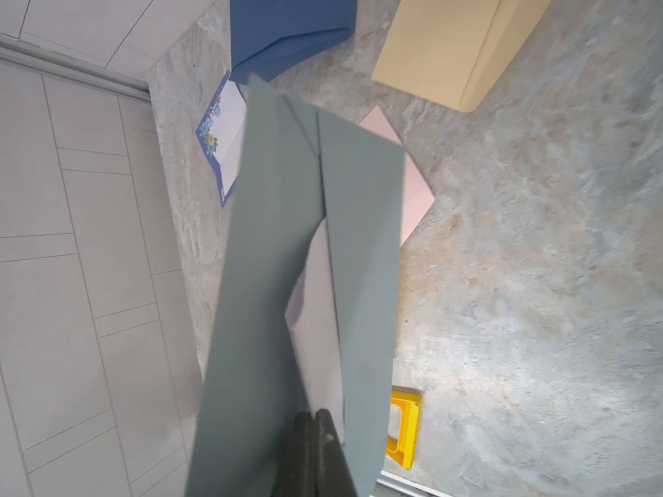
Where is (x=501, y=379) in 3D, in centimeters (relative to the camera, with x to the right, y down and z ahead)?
(18.3, 13.3, 31.1)

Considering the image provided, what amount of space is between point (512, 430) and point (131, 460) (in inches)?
28.10

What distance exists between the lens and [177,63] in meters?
0.54

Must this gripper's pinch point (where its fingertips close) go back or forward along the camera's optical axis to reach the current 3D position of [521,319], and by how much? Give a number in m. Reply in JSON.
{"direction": "forward", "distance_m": 0.204}

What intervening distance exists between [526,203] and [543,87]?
9.5 centimetres

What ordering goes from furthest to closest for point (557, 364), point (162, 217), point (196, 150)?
point (162, 217)
point (196, 150)
point (557, 364)

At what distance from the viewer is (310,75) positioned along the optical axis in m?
0.39

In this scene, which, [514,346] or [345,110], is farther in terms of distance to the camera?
[345,110]

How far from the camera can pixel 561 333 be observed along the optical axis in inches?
11.06

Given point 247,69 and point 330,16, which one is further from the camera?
point 247,69

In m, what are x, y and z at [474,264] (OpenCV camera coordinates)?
(0.153, 0.017, 0.313)

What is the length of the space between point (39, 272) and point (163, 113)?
1.216 ft

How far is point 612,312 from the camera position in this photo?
10.31 inches

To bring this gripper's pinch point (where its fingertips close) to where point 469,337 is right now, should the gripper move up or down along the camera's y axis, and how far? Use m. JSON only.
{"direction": "down", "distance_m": 0.040}

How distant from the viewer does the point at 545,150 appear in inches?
10.80

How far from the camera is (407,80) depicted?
326 mm

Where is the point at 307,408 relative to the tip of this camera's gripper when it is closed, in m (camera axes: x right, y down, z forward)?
(-0.003, 0.004, 0.015)

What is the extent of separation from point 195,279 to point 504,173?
58.0 cm

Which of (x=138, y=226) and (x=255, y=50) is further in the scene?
(x=138, y=226)

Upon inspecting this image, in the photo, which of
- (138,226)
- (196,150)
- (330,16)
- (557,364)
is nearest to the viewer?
(557,364)

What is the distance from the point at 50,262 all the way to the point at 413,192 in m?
0.64

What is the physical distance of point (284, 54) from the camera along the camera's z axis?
1.322ft

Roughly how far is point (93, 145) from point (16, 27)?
0.598 feet

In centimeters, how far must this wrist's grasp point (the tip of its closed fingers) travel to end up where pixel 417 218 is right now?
28.2

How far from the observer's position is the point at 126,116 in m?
0.60

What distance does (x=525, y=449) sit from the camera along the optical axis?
1.006ft

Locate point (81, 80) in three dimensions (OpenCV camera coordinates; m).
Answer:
(-0.499, -0.311, 0.532)
